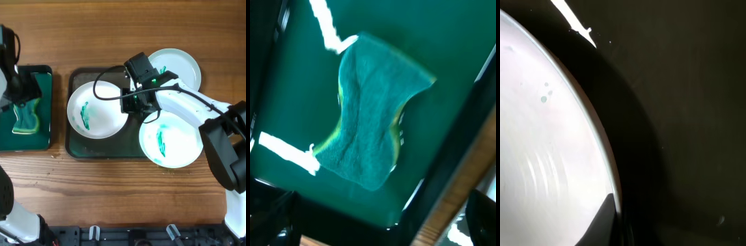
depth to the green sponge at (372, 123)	17.6 cm.
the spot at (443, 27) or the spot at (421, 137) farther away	The spot at (421, 137).
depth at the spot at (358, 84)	16.8 cm.
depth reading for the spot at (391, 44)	18.6 cm.
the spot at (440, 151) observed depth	20.6 cm.
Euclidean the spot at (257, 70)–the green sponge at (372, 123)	10.8 cm.
